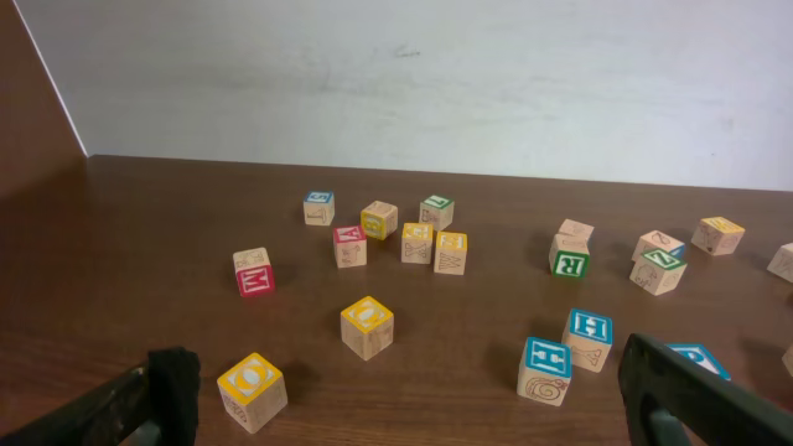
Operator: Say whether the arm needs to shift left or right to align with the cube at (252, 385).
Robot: Left.
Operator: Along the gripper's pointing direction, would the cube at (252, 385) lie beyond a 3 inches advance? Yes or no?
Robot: Yes.
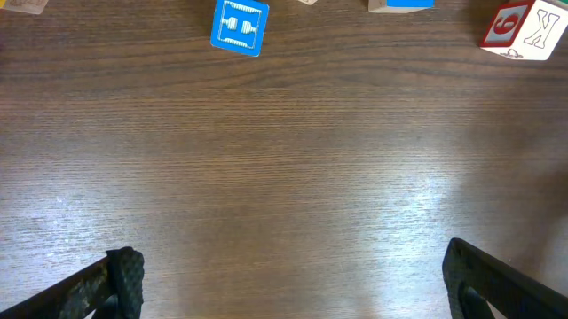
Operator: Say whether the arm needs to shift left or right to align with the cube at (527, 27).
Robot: Right.
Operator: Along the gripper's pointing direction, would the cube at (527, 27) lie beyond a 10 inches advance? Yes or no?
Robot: No.
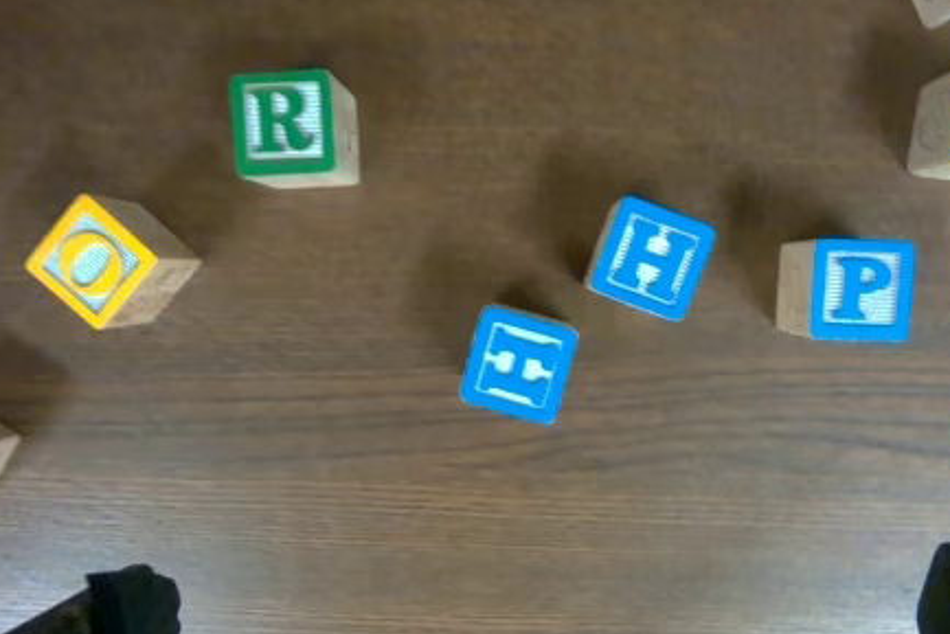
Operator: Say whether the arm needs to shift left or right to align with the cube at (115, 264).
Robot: Left.
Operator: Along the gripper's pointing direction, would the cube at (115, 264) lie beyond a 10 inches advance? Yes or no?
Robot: No.
